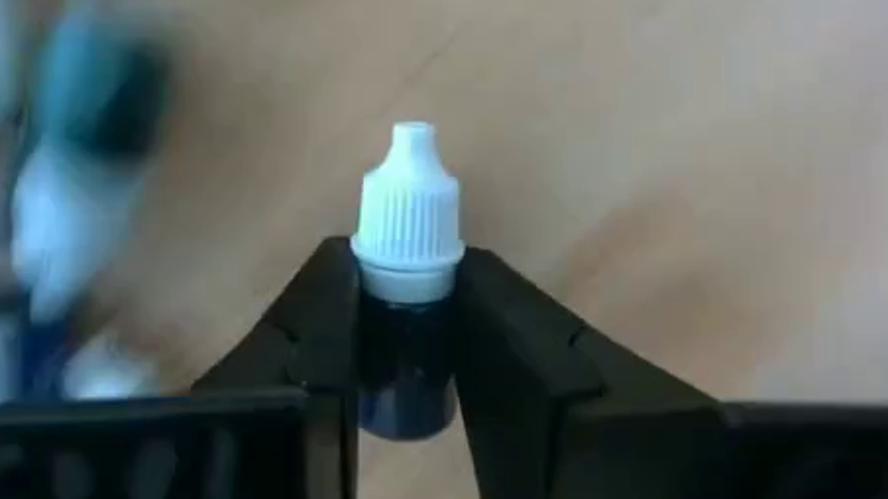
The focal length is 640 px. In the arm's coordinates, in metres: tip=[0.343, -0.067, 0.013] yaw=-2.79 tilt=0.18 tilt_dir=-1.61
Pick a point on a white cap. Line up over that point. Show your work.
White cap: at (407, 215)
Going straight down, the gripper lands at: (412, 272)
Gap right in the image ≈ -0.003 m
Gap up in the image ≈ 0.014 m
Image right, in the arm's axes = (cos(yaw), sin(yaw)) = (cos(-2.79), sin(-2.79)) = (-0.939, -0.344)
Image up, in the arm's axes = (-sin(yaw), cos(yaw)) = (0.344, -0.939)
Move = gap right * image right + gap up * image up = -0.003 * (-0.939, -0.344) + 0.014 * (0.344, -0.939) = (0.008, -0.012) m
Target = tip + move = (0.343, -0.067) + (0.008, -0.012) = (0.351, -0.079) m
Distance to move = sqrt(0.008^2 + (-0.012)^2) = 0.014 m
Already lined up (within 0.02 m)? 0.014 < 0.02, so yes
